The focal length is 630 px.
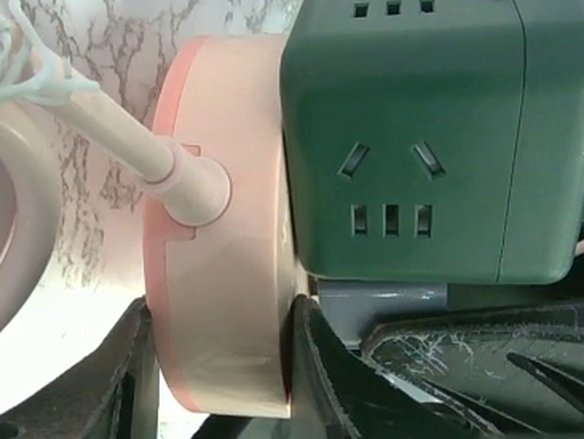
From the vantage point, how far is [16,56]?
0.247ft

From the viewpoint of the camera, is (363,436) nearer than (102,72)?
Yes

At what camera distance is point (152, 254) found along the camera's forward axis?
12.5 cm

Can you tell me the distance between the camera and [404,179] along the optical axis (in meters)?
0.120

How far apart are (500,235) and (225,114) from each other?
0.191 feet

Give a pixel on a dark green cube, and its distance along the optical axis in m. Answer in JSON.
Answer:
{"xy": [439, 123], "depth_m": 0.112}

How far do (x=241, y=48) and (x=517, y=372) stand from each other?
105mm

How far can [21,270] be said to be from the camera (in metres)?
0.100

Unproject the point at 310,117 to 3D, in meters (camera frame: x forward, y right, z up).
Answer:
(0.116, 0.003, 0.019)

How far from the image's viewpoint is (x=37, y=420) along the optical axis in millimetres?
76

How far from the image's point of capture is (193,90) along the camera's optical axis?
0.127 metres

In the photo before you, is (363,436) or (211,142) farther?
(211,142)

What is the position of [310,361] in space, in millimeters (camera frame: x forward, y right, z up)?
(110, 3, -25)

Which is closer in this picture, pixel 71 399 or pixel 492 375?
pixel 71 399

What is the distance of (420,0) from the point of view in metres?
0.124

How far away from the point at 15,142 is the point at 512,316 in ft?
0.414

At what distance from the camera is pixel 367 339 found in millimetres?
170

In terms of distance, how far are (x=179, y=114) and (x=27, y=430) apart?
0.234 feet
